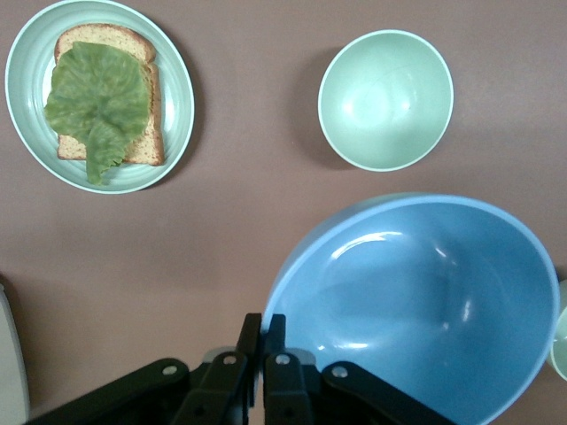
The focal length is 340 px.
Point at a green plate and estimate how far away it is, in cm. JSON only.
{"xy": [30, 64], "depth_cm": 36.7}
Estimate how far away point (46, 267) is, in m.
0.44
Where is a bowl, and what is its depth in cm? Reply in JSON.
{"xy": [386, 86], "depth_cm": 38.0}
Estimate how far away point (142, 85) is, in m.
0.35
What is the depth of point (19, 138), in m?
0.40
